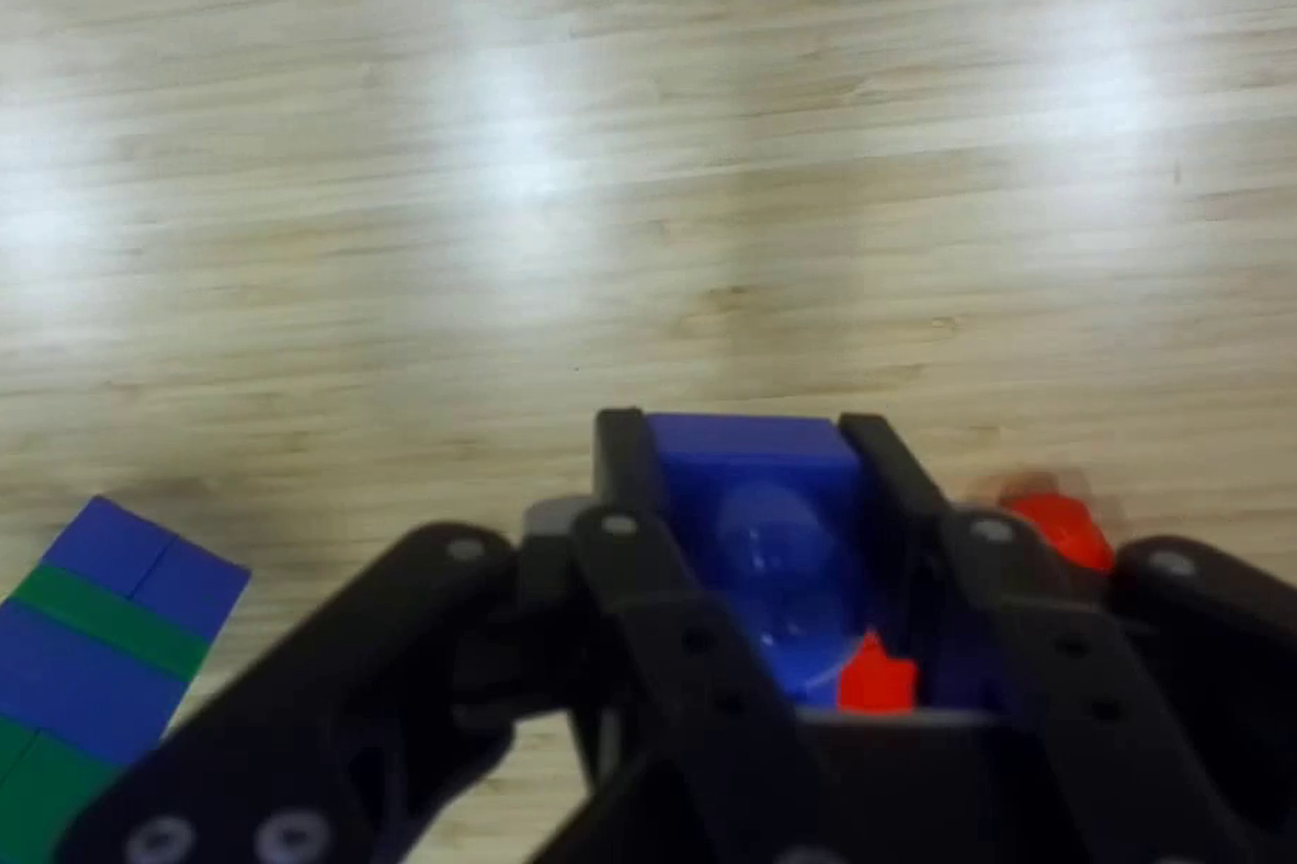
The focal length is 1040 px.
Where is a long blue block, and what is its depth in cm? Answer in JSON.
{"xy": [190, 590], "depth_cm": 36.6}
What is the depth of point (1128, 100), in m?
0.286
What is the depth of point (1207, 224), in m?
0.300
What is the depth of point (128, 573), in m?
0.359
